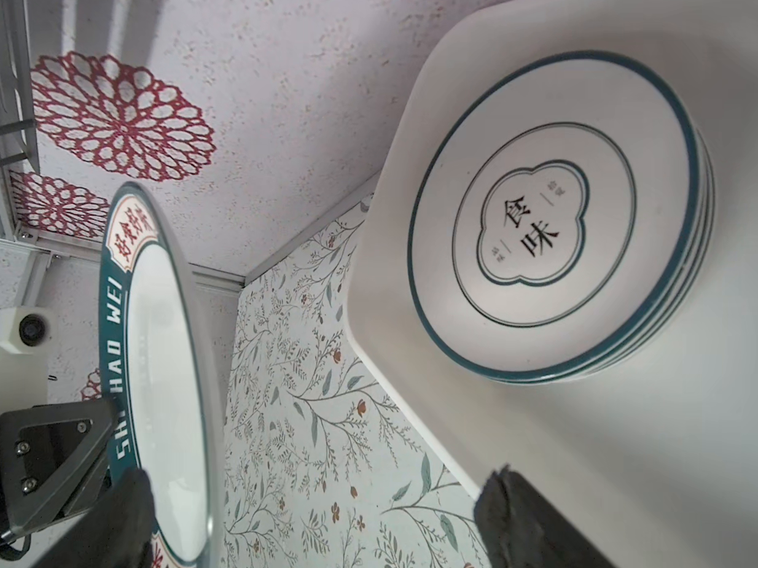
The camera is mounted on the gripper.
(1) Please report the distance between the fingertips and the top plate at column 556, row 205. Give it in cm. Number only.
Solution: 21.2
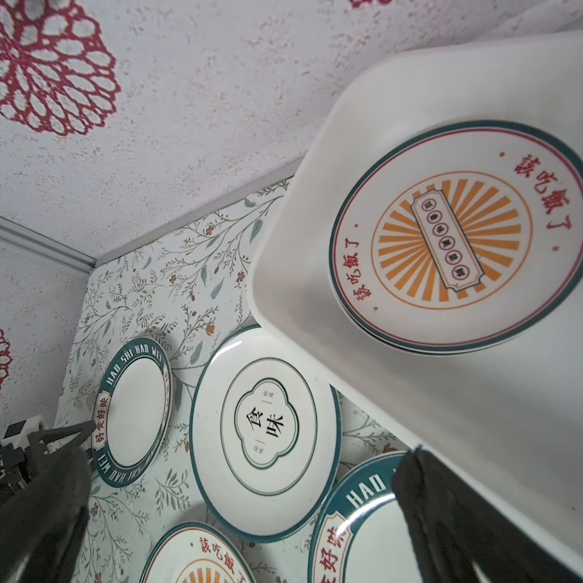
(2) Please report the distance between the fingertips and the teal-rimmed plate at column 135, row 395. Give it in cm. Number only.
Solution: 43.1
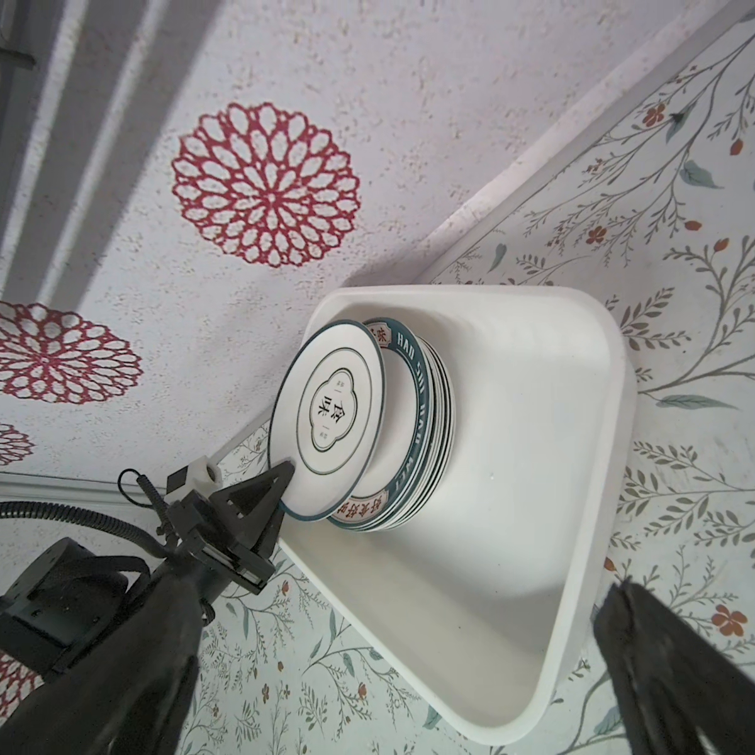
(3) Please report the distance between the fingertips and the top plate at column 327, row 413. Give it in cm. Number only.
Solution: 33.5
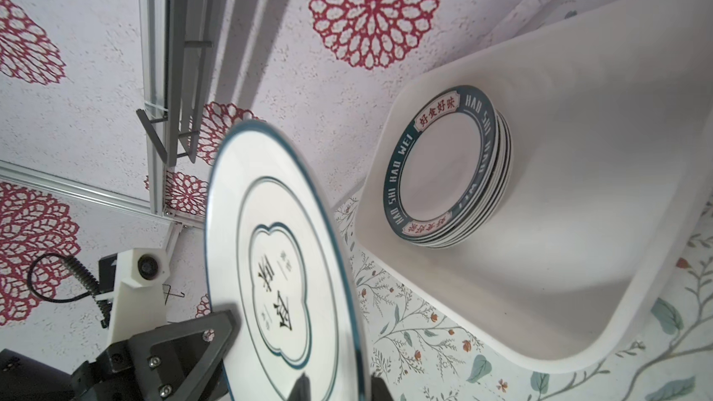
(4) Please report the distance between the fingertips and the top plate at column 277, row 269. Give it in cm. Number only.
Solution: 7.3
